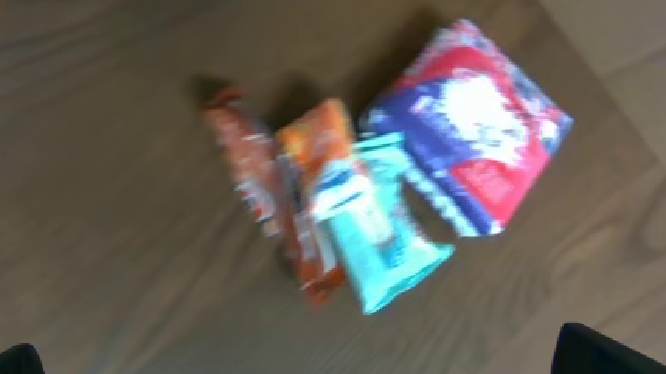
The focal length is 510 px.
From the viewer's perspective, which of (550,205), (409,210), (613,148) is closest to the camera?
(409,210)

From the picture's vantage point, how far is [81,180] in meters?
0.355

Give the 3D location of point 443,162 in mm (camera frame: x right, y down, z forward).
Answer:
(80, -18, 382)

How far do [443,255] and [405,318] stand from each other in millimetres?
67

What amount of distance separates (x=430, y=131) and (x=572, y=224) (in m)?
0.186

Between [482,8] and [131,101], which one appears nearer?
[131,101]

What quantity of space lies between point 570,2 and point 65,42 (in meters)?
0.453

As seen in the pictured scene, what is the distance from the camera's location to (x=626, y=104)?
511mm

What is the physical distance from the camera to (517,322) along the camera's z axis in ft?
1.447

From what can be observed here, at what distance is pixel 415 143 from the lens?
382mm

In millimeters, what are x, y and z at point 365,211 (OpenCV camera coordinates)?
(23, 18, 371)

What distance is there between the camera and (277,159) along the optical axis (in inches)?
14.65

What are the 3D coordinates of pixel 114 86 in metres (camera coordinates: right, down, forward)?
(-0.168, -0.078, 0.374)

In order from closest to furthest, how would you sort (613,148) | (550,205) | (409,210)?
(409,210) → (550,205) → (613,148)

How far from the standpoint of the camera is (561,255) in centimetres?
46.6

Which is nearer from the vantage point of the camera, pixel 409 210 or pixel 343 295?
pixel 343 295

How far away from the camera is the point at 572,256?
1.537ft

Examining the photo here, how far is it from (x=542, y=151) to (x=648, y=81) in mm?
166

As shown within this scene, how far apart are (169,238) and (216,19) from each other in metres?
0.182

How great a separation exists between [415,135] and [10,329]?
31.9 centimetres

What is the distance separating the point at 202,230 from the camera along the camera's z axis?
1.233ft

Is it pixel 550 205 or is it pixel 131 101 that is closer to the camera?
pixel 131 101

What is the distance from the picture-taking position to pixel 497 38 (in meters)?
0.488
